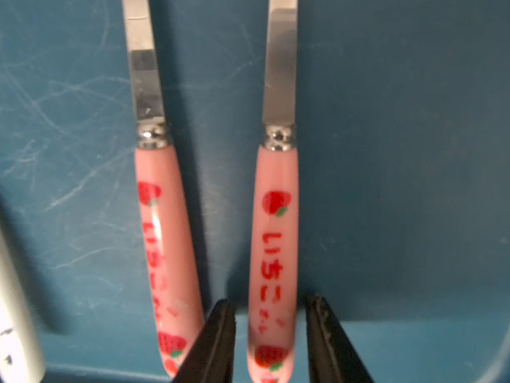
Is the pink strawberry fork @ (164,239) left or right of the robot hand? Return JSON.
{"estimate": "left"}
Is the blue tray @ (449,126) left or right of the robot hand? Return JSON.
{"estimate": "right"}
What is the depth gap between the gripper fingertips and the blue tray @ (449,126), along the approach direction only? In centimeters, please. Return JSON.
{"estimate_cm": 0.9}
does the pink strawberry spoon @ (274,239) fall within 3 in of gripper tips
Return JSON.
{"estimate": true}
